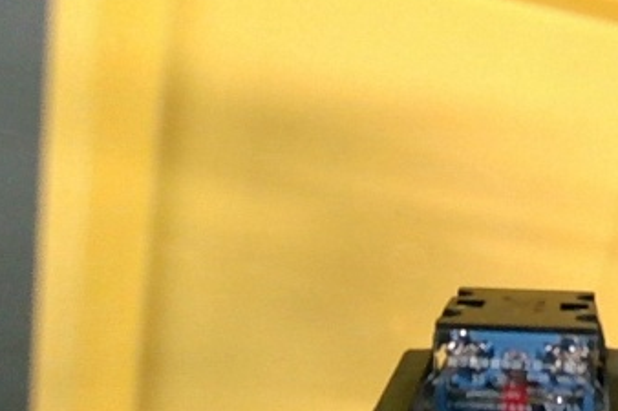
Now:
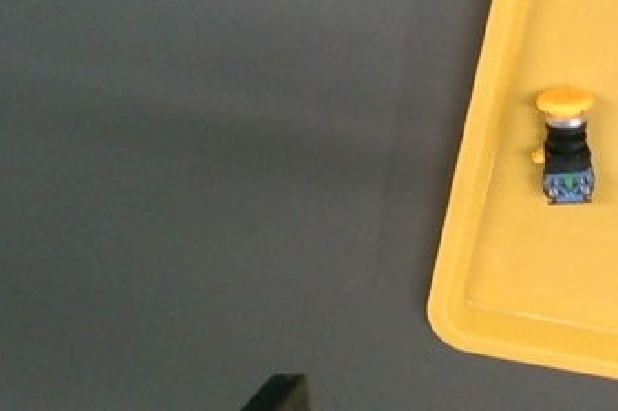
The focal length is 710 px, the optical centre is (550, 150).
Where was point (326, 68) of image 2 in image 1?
out of view
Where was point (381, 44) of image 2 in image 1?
out of view
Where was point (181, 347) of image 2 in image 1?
out of view
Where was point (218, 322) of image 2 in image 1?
out of view
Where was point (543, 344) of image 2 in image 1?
out of view
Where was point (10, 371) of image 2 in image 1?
out of view
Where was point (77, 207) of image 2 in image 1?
out of view
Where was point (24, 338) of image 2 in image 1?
out of view
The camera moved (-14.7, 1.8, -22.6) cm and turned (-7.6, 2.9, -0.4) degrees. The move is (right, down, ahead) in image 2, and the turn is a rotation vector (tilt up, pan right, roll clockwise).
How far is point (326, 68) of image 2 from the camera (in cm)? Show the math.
Same point in image 1: out of view, so can't triangulate
Estimated depth ≈ 49.7 cm
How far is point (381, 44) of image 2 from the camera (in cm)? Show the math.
Same point in image 1: out of view, so can't triangulate
Estimated depth ≈ 49.2 cm
